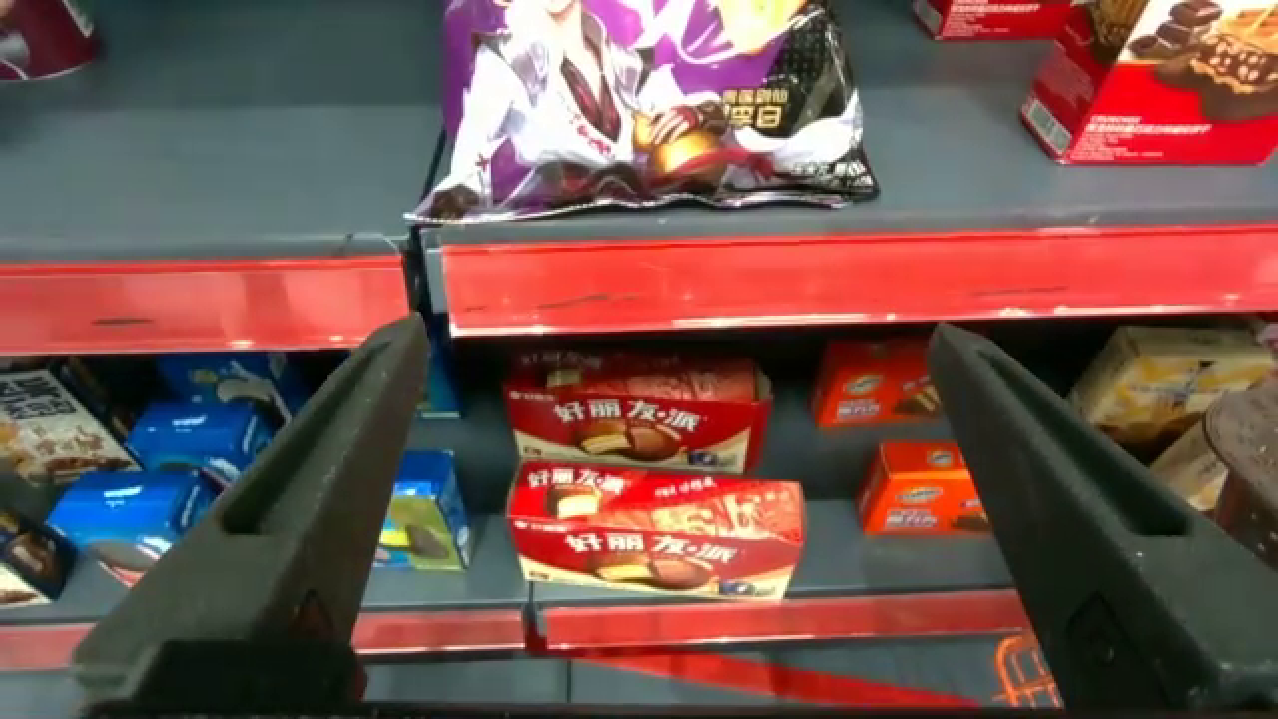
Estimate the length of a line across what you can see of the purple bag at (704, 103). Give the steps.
Physical size ≈ 16.9 cm
Opposite edges: (447, 111), (858, 99)
Apparent size = √((858 - 447)² + (111 - 99)²) = 411 px
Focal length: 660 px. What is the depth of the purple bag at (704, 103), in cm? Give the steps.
Distance from the camera = focal length · physical size / apparent size = 660 · 16.9 / 411 = 27.1 cm
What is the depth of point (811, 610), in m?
0.664
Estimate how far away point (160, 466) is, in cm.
58.9
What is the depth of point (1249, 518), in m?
0.280
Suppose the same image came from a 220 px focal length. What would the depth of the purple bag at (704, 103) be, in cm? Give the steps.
Distance from the camera = focal length · physical size / apparent size = 220 · 16.9 / 411 = 9.0 cm
